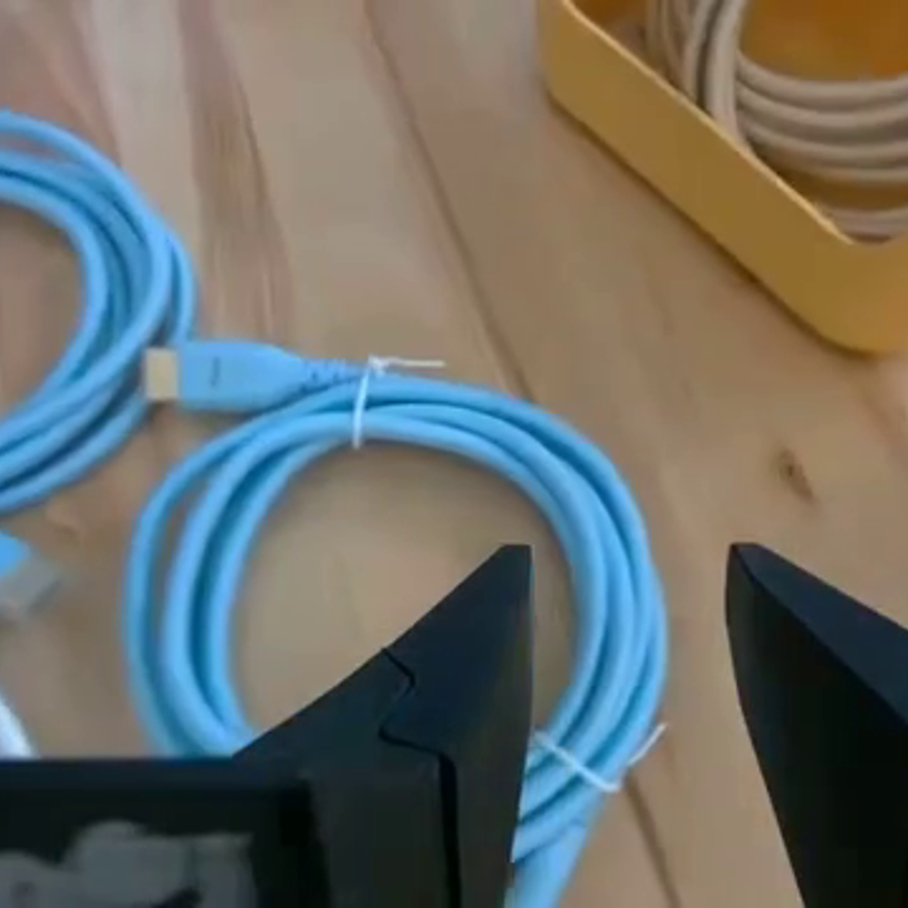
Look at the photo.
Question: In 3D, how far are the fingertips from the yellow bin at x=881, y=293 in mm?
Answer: 164 mm

